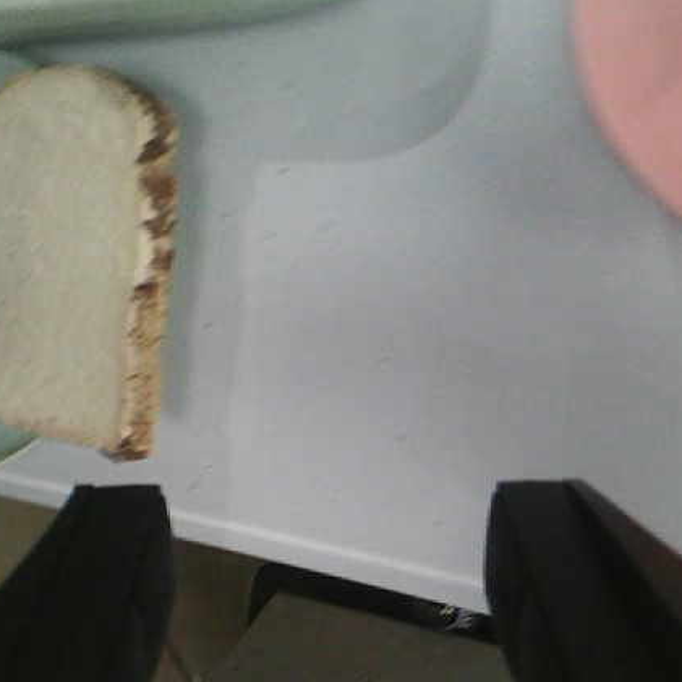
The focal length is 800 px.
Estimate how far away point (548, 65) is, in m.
0.261
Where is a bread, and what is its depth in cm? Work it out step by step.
Pixel: (51, 326)
Edge pixels: (32, 432), (98, 70)
Size in pixels = √((98 − 32)² + (432 − 70)²) = 368 px
Real size ≈ 13.5 cm
Depth = focal length × real size ÷ size in pixels = 800 × 13.5 ÷ 368 = 29.3 cm
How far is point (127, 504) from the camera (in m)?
0.105
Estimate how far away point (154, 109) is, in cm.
28.6
